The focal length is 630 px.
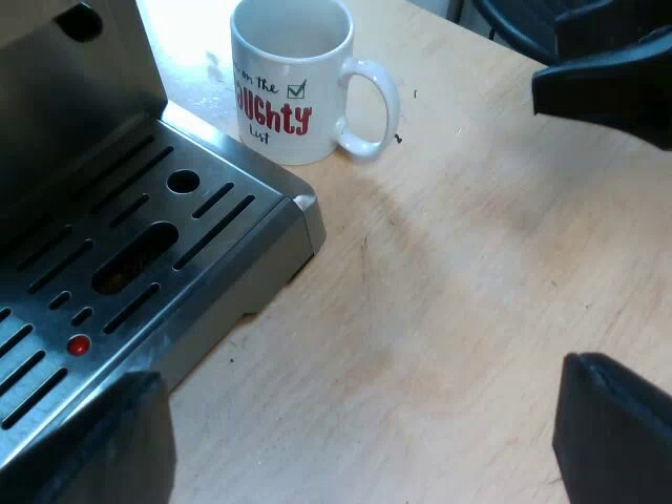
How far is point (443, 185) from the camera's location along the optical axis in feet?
1.548

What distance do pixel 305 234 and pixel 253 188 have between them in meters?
0.041

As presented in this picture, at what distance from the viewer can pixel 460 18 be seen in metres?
1.282

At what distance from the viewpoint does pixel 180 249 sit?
1.140ft

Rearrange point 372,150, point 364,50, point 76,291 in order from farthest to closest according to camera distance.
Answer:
point 364,50, point 372,150, point 76,291

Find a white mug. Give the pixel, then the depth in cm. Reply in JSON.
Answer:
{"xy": [294, 80], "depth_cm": 40.2}

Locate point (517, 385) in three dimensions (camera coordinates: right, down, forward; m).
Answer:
(0.103, 0.070, 0.382)

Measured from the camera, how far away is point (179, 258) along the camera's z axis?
0.344 meters

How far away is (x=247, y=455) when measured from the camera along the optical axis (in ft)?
1.129

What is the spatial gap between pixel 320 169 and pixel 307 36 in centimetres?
9.4

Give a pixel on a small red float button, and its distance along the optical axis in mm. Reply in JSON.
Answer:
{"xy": [78, 343], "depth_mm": 313}

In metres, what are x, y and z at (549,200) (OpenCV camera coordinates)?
(0.151, -0.050, 0.472)

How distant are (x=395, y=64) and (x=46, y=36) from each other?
1.002 feet

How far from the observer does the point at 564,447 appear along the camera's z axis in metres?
0.118

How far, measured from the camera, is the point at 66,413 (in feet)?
0.960

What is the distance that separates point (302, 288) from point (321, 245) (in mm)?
37

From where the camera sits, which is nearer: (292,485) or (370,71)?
(292,485)

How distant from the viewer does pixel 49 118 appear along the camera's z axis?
1.123 feet

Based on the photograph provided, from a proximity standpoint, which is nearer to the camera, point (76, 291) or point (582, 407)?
point (582, 407)
